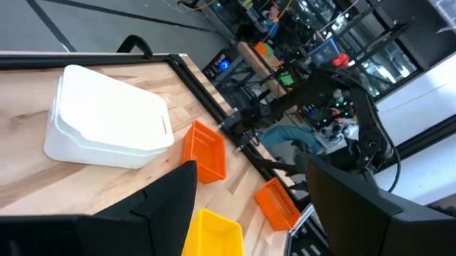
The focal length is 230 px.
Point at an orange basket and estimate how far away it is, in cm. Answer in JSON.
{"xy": [203, 150], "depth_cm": 65.5}
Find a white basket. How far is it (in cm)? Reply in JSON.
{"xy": [108, 129], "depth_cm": 36.1}
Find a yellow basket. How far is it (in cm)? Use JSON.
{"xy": [214, 235], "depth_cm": 50.8}
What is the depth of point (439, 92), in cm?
430.2
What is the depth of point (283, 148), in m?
3.043
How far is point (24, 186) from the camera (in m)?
0.334
